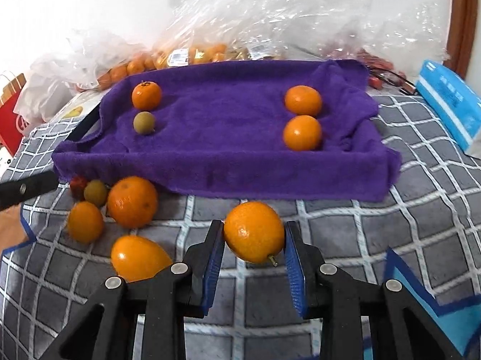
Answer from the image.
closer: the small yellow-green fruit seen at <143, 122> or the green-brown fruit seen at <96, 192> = the green-brown fruit
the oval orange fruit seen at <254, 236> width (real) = 3 centimetres
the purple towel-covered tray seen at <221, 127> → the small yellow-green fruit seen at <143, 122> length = 9 centimetres
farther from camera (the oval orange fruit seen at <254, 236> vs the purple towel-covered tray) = the purple towel-covered tray
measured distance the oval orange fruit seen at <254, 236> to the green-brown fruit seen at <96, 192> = 15 centimetres
